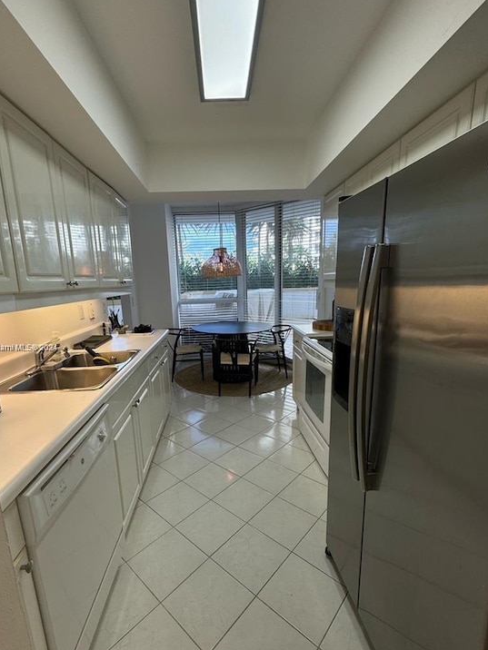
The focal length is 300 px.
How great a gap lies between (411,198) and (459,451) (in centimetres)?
68

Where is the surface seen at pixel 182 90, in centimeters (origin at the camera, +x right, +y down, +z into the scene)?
(-45, -167, 227)

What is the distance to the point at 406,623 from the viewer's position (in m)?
0.88

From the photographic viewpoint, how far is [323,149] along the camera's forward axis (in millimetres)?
2671

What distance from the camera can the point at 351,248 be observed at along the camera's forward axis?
4.12 ft

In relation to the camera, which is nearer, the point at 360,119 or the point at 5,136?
the point at 5,136

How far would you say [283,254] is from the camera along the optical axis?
16.1ft

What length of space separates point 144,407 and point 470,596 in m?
1.92

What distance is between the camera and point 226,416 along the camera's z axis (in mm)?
3257

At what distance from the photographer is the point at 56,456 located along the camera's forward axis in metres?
0.95

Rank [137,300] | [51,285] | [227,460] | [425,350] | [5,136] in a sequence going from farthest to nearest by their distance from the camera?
[137,300]
[227,460]
[51,285]
[5,136]
[425,350]

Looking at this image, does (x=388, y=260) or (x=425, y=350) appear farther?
(x=388, y=260)

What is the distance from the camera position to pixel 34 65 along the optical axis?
49.5 inches

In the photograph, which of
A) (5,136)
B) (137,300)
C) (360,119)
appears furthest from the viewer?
(137,300)

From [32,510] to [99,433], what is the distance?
490mm

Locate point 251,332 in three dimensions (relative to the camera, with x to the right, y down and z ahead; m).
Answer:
(0.09, 0.13, 4.03)

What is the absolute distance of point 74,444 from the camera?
1.05 meters

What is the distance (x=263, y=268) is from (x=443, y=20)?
3.92 metres

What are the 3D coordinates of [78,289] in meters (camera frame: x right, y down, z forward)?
(-1.12, -0.23, 1.98)

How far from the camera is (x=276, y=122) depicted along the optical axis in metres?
2.80

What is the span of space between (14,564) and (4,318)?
4.64 ft

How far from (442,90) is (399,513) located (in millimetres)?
1894

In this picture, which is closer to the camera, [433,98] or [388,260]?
[388,260]
